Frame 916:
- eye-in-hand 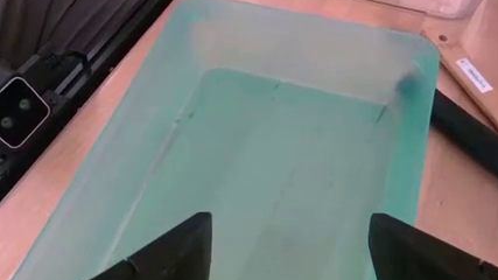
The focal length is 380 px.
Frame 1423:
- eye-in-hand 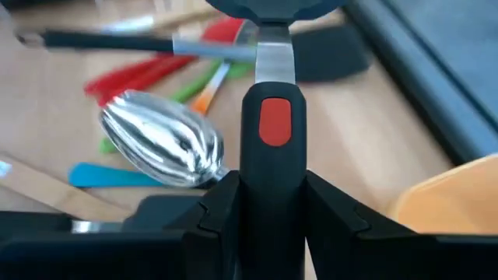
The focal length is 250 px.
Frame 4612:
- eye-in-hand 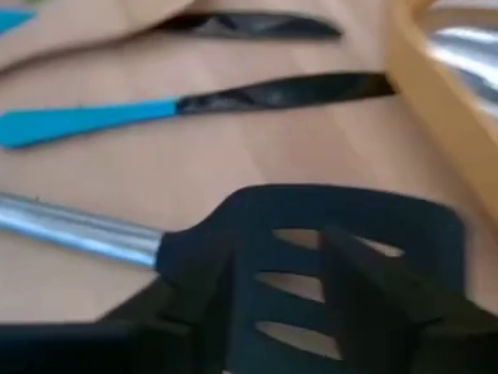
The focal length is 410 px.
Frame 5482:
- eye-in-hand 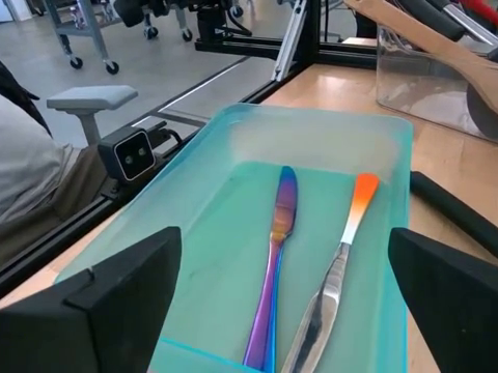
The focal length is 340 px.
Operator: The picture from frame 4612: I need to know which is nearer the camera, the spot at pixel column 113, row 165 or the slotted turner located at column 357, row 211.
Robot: the slotted turner located at column 357, row 211
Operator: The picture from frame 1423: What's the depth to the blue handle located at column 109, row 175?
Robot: 9.2 in
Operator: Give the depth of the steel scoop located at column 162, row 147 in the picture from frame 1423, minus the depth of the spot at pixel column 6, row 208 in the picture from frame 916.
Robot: -2.8 in
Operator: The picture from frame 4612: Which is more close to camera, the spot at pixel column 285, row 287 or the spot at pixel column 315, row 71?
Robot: the spot at pixel column 285, row 287
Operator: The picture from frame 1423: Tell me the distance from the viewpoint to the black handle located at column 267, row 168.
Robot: 3.7 in
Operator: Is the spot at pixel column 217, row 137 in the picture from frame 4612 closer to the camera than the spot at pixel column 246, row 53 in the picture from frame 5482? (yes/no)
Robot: yes
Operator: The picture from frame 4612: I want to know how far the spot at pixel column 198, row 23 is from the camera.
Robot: 9.7 in
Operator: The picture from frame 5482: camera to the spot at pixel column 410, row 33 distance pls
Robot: 15.1 in
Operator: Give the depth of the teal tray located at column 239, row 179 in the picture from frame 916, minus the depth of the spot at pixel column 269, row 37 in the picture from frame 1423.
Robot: 6.2 in
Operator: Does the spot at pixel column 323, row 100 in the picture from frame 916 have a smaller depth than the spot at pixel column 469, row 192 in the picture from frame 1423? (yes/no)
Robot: no
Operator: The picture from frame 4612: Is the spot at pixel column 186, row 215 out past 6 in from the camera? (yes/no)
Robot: yes
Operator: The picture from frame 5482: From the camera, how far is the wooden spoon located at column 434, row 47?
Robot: 14.5 in
